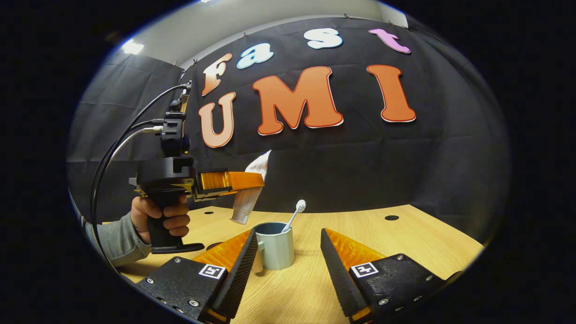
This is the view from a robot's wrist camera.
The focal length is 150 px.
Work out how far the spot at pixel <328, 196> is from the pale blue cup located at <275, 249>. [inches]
Best guess: 16.6 inches.
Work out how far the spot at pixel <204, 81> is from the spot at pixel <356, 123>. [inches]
Best guess: 38.0 inches.
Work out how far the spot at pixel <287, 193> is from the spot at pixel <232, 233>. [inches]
Best guess: 12.7 inches.
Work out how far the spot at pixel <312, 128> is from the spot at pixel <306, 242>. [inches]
Best guess: 18.3 inches.
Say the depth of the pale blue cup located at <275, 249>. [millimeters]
Roughly 235 millimeters.
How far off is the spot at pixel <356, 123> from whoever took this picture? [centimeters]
Close to 52.7 centimeters.
